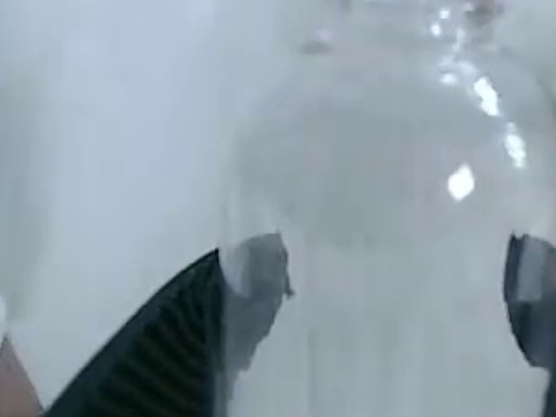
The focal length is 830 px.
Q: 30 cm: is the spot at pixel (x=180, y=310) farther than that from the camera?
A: Nope.
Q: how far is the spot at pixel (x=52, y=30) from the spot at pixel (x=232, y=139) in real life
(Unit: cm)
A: 7.1
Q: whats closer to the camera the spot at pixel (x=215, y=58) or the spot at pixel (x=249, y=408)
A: spot at pixel (x=249, y=408)
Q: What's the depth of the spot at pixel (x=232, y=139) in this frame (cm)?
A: 24.6
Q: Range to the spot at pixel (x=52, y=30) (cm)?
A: 27.1
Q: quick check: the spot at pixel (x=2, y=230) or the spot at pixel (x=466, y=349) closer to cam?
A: spot at pixel (x=466, y=349)
